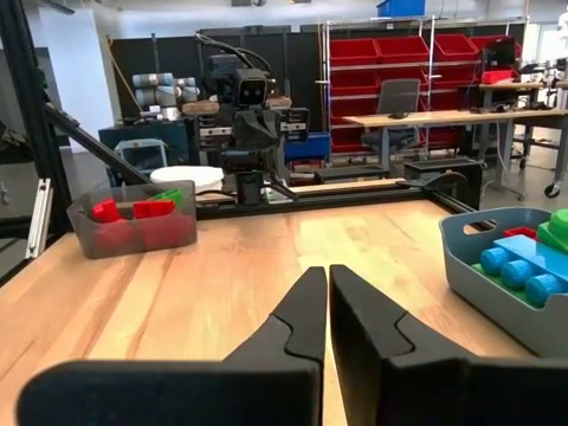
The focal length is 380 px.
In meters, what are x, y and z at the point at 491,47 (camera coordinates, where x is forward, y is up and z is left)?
(4.522, 1.974, -2.486)

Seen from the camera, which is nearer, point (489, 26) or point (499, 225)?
point (499, 225)

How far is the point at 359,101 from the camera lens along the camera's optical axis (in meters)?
4.74

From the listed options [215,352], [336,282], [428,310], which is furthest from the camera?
[428,310]

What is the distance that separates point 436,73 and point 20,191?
4.78 meters

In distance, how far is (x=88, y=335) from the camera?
0.41 metres

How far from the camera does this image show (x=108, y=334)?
0.41 m

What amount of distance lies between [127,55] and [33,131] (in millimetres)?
4620

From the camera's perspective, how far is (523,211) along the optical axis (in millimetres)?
467

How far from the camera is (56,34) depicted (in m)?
4.62

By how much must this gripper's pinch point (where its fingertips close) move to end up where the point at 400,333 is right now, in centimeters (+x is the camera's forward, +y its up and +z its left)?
(-4.2, -0.2, -0.8)

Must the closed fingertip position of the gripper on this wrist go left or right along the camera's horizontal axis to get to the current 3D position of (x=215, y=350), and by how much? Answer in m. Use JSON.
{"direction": "left", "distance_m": 0.079}

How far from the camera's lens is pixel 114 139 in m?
2.84

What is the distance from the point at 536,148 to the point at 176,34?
15.420ft

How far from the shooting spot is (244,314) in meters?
0.43

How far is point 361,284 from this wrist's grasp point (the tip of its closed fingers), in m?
0.02

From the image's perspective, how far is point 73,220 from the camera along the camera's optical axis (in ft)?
1.91

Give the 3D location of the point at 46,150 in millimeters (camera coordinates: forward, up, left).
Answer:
(684, 111, 423)

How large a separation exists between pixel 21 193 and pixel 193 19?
2.81 meters

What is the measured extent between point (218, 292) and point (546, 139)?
487.5cm

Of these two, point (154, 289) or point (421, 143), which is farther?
point (421, 143)

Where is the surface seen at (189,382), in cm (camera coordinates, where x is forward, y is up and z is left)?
(3.5, -1.6, 0.9)

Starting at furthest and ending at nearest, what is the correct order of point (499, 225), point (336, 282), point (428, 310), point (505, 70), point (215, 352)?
point (505, 70) > point (499, 225) > point (428, 310) > point (215, 352) > point (336, 282)

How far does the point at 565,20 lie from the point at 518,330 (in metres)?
4.09

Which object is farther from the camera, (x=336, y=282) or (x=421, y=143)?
(x=421, y=143)

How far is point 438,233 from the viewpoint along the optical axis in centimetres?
62.2

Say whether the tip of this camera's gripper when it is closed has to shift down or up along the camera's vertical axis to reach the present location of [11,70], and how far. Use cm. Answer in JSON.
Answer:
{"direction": "up", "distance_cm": 25.8}
